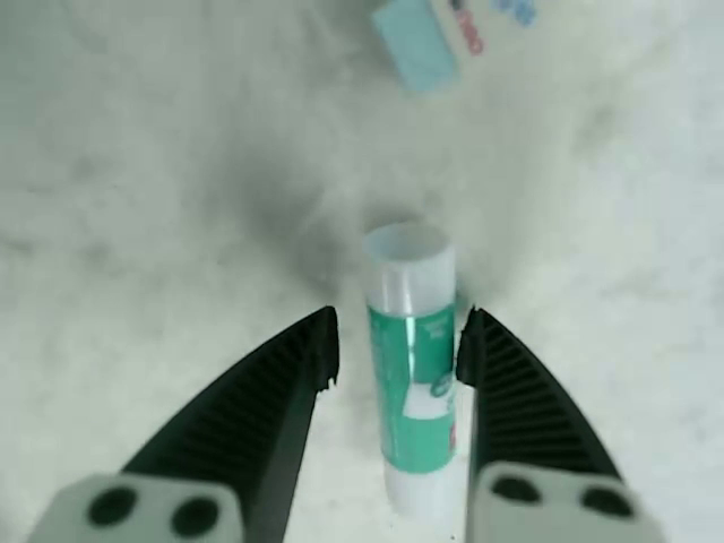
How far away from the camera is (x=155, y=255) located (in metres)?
0.141

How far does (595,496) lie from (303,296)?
8.7 centimetres

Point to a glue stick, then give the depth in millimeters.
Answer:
(414, 386), 137 millimeters

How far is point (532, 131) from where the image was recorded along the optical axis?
12.1 cm

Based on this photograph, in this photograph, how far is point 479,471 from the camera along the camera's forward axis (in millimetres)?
90

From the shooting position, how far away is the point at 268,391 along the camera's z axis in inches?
4.11

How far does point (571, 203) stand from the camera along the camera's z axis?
0.128 meters

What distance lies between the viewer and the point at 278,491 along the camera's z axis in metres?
0.096

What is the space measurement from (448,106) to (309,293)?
6.1 centimetres

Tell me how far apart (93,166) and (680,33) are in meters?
0.142

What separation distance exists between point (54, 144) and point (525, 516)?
0.435 feet

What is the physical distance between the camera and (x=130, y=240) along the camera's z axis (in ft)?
0.455

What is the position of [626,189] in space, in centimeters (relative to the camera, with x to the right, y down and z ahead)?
(6.2, -2.0, 12.6)

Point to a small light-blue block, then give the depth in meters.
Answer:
(416, 49), 0.112 meters

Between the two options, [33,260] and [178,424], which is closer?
[178,424]

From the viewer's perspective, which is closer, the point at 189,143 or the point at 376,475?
the point at 189,143

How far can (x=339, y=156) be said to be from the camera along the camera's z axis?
12.5 centimetres

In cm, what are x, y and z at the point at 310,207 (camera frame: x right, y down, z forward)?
(-1.6, -1.7, 13.1)

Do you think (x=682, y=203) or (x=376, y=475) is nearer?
(x=682, y=203)
